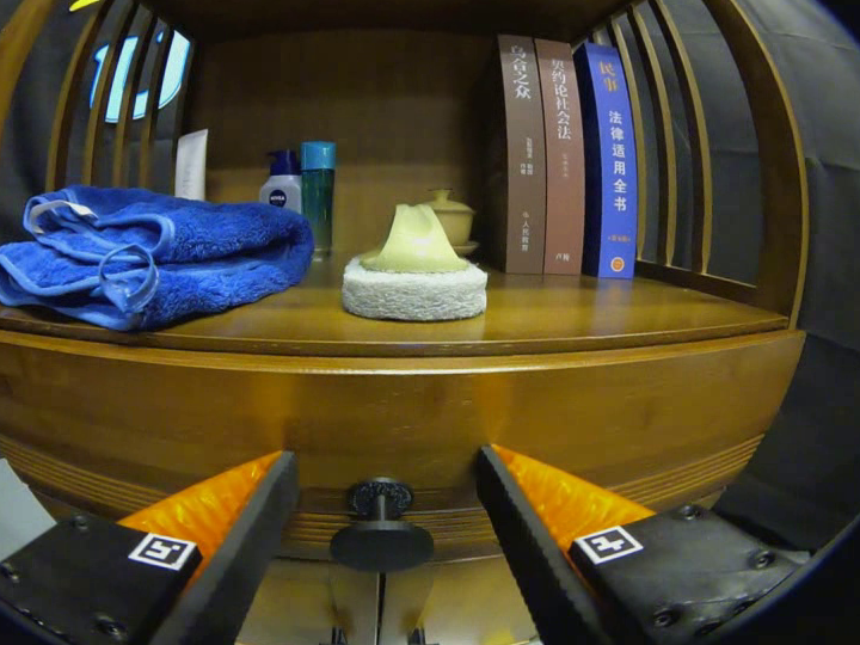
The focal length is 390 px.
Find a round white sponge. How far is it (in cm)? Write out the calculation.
Location: (384, 295)
Opposite edges: (342, 286), (485, 295)
Span in pixels = √((485 - 342)² + (295 - 286)²) = 143 px
True span ≈ 6.7 cm
Depth = focal length · true span / span in pixels = 390 · 6.7 / 143 = 18.3 cm
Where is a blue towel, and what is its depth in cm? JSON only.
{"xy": [192, 274], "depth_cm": 16.9}
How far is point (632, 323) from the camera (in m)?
0.160
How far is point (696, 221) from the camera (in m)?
0.243
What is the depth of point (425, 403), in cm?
12.7
